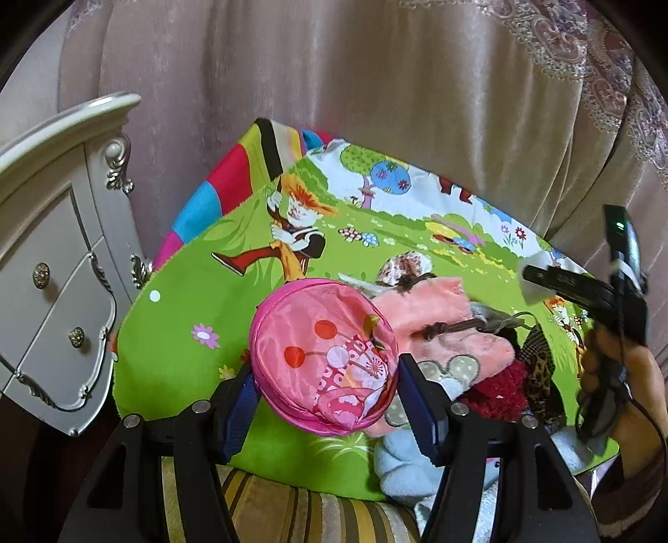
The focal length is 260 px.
1. Check whether the distance from the camera to the dark red knit seen at (500, 389) exceeds 7.3 cm. Yes or no?
Yes.
2. Can you see whether pixel (373, 200) or pixel (385, 451) is farther from the camera?
pixel (373, 200)
3. Based on this photo, what's the distance between the leopard-print cloth seen at (542, 375) and the green cartoon sheet seen at (175, 333) (cm)? Leave out the unit.
30
4. For the light blue plush seen at (401, 463) and the multicoloured blanket seen at (234, 180), whose distance to the camera is larger?
multicoloured blanket
5. Distance of the folded pink pop-up fabric basket seen at (324, 360) from the lens (cm)? Leave out the unit.
10
6. Figure out whether pixel (251, 243) or the green cartoon sheet seen at (175, 333) is nearer the camera.
green cartoon sheet seen at (175, 333)
7. How far is the dark red knit seen at (500, 389) to the multicoloured blanket seen at (234, 180) (cm)? Leave out the unit.
33
